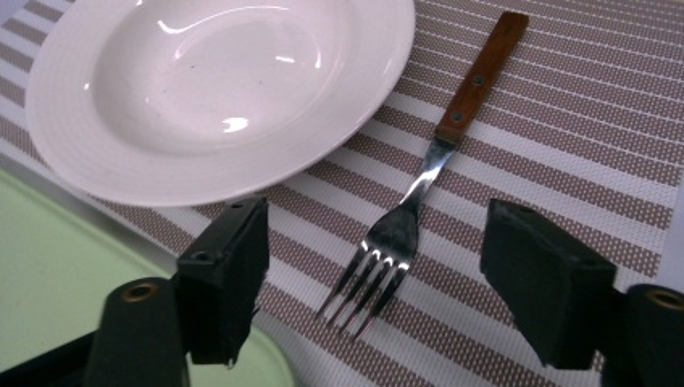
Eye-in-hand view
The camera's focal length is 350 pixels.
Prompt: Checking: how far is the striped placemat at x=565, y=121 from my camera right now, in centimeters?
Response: roughly 17.7 cm

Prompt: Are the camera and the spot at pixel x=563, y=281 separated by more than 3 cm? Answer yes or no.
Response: yes

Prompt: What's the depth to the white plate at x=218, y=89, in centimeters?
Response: roughly 21.0 cm

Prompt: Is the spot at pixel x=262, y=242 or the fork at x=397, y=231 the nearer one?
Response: the spot at pixel x=262, y=242

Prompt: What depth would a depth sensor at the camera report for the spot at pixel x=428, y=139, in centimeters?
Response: roughly 18.3 cm

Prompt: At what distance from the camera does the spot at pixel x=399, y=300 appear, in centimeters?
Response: roughly 15.0 cm

